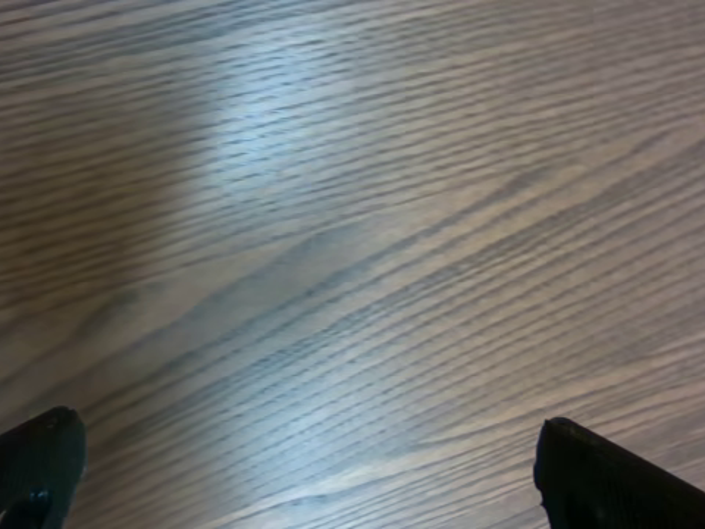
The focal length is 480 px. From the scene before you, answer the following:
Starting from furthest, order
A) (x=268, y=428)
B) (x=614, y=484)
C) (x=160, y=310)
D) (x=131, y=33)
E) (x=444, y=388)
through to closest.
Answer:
(x=444, y=388) → (x=268, y=428) → (x=160, y=310) → (x=131, y=33) → (x=614, y=484)

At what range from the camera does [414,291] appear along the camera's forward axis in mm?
222

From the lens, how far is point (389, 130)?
19.9 cm

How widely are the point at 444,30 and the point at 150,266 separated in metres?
0.151

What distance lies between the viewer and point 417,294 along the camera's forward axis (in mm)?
223

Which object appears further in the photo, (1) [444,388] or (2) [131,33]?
(1) [444,388]

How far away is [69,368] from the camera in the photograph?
0.597 ft

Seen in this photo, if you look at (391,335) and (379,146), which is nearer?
(379,146)

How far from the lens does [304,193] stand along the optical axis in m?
0.194

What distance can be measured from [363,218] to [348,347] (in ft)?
0.195

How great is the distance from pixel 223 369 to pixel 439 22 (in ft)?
0.554

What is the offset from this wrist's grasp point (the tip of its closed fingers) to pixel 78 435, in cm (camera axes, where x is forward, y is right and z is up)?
(-0.4, -4.6, 0.0)

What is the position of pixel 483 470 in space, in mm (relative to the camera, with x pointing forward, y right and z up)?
(263, 71, -112)

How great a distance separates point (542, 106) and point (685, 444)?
0.770 feet

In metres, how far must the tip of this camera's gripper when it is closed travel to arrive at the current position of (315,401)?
0.129

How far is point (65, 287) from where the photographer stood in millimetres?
174

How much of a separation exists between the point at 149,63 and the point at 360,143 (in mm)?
85

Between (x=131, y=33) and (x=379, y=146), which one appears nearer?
(x=131, y=33)

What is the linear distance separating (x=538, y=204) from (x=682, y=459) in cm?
20.6

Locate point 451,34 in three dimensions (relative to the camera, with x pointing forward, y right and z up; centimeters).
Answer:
(19.7, 4.0, 9.3)

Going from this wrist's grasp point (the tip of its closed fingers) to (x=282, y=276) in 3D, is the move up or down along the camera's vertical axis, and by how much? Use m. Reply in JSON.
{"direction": "up", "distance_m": 0.029}

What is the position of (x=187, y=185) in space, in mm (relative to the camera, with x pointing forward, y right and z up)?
(179, -64, 30)

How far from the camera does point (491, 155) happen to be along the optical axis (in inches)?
8.51

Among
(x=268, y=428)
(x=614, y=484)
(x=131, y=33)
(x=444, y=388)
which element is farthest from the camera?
(x=444, y=388)

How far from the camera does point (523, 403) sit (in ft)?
0.850

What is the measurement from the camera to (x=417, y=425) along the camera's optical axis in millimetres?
242

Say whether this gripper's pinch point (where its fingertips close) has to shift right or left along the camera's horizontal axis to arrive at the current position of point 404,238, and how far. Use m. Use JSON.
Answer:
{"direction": "right", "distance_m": 0.031}
